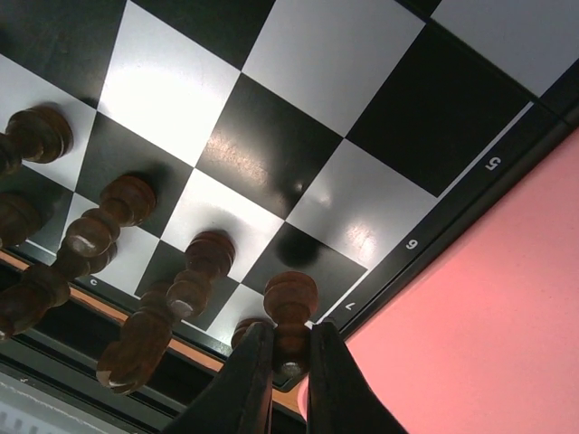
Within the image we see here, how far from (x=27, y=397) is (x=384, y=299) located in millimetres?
234

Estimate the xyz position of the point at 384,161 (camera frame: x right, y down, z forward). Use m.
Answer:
(0.026, -0.015, 0.096)

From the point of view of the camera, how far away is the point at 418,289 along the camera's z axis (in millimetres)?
131

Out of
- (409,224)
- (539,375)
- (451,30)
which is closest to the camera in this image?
(451,30)

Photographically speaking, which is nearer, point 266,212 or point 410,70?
point 410,70

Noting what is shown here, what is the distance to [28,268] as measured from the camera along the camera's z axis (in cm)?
10.3

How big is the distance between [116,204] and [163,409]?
0.162 meters

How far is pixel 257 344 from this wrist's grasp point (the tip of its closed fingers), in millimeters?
21

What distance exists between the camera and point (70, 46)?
0.092 metres

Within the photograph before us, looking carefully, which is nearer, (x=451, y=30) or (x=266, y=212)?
(x=451, y=30)

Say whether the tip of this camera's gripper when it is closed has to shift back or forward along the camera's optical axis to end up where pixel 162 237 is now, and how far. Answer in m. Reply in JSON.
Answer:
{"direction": "forward", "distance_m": 0.025}

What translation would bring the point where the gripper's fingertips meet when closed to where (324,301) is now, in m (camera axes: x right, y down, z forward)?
(0.011, -0.004, 0.029)

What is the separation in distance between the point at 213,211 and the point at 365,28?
67mm

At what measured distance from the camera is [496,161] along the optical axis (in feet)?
0.302

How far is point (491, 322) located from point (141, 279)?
134mm

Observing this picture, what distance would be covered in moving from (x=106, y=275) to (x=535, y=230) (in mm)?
151

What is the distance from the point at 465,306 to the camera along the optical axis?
132 mm

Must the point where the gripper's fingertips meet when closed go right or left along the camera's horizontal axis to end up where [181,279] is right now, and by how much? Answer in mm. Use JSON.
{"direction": "left", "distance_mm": 32}

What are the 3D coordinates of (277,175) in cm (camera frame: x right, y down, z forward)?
(-0.4, -1.2, 10.3)

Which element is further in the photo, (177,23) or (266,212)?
(266,212)

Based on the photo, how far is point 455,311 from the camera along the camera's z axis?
0.439 feet

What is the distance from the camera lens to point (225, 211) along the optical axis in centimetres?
11.1

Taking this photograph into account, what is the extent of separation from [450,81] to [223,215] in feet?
0.241

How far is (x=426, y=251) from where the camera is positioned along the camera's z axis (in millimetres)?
108

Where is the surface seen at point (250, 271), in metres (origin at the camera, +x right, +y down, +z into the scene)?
(-0.014, 0.019, 0.122)

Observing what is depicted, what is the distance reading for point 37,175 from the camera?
0.377 ft

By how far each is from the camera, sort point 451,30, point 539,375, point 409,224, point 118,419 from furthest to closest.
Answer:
point 118,419, point 539,375, point 409,224, point 451,30
